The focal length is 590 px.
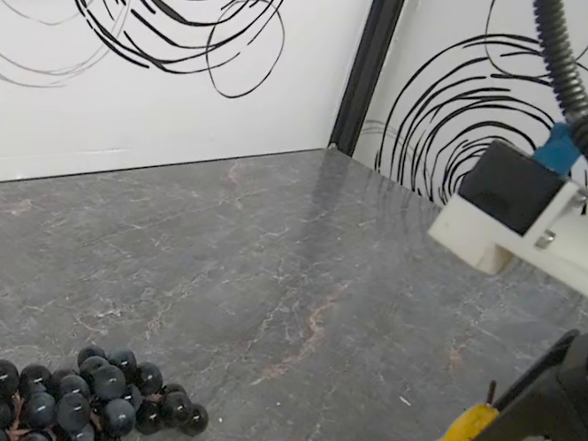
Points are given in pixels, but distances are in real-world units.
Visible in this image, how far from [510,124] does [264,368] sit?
0.512m

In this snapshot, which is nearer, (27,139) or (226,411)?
(226,411)

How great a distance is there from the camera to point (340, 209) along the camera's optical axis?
0.729 m

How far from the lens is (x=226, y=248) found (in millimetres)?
572

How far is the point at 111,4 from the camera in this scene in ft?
2.041

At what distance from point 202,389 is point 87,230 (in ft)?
0.684

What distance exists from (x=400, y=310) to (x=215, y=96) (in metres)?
0.361

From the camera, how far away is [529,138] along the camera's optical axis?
80.8 centimetres

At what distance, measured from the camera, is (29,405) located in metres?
0.280

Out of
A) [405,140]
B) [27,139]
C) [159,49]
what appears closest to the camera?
[27,139]

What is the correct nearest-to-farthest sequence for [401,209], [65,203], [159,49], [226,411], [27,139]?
1. [226,411]
2. [65,203]
3. [27,139]
4. [159,49]
5. [401,209]

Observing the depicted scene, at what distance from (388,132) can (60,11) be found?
516 mm

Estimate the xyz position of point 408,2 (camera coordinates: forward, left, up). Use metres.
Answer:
(0.896, -0.140, 0.279)

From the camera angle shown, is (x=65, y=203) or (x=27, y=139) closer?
(x=65, y=203)

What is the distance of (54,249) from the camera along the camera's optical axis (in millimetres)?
485

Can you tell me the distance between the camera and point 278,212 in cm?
67.2

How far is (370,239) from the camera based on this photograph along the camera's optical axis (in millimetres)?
680

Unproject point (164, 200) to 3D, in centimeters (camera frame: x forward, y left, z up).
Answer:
(62.3, 14.2, 2.0)

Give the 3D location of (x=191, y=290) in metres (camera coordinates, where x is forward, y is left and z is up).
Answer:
(0.496, 0.090, -0.056)

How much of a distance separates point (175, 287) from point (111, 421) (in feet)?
0.669

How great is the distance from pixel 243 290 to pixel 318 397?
12.3 centimetres

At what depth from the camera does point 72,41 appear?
605 millimetres

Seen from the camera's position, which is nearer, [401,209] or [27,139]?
[27,139]
